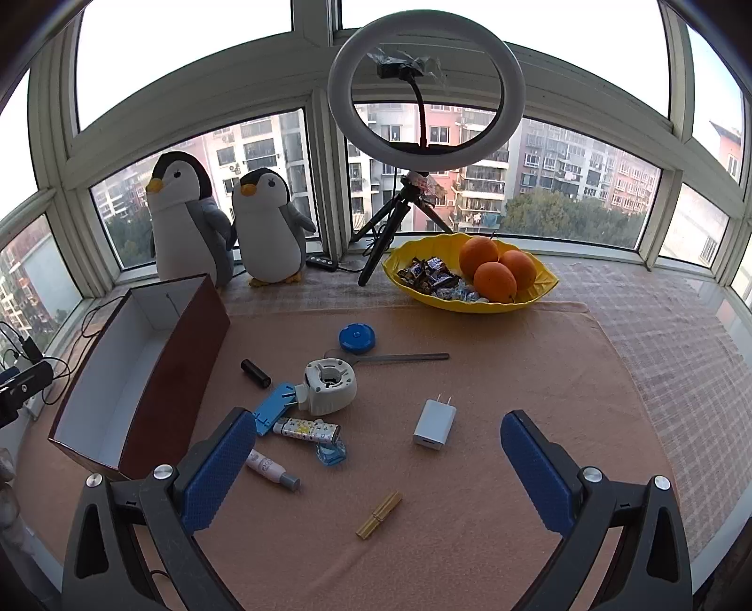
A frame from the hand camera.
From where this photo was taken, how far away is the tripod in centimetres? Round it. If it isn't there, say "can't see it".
46
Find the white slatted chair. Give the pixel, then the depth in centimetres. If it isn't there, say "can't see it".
can't see it
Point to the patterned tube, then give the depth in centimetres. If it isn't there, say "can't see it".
[308, 431], 29cm
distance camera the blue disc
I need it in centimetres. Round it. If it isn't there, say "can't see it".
40
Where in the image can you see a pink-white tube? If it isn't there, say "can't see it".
[270, 470]
